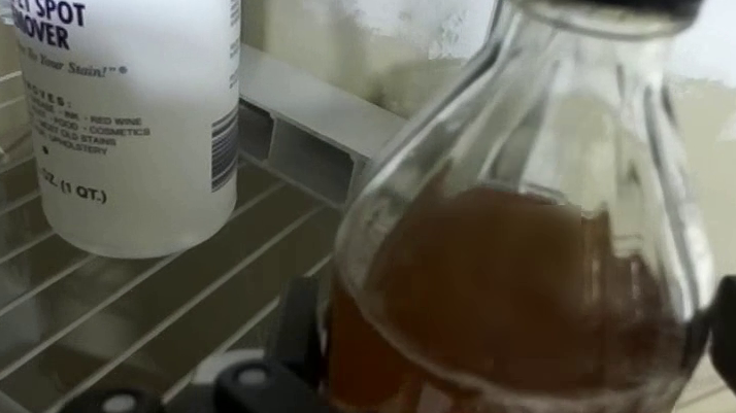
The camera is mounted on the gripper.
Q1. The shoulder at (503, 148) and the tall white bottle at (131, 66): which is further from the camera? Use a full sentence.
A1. Given the shoulder at (503, 148) and the tall white bottle at (131, 66), the farther one from the lens is the tall white bottle.

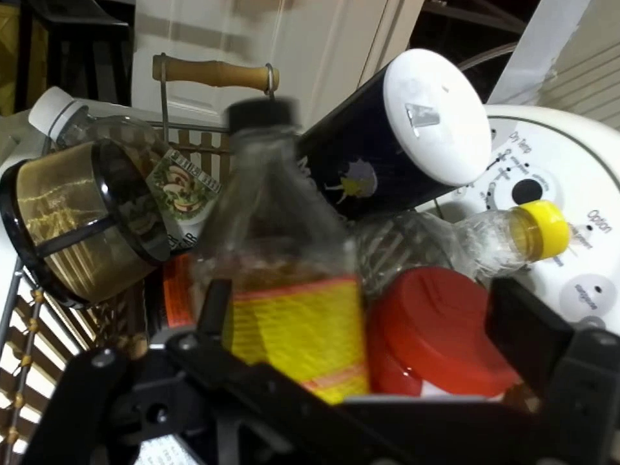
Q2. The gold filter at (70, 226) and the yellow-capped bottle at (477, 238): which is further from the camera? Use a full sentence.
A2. Given the gold filter at (70, 226) and the yellow-capped bottle at (477, 238), the farther one from the lens is the yellow-capped bottle.

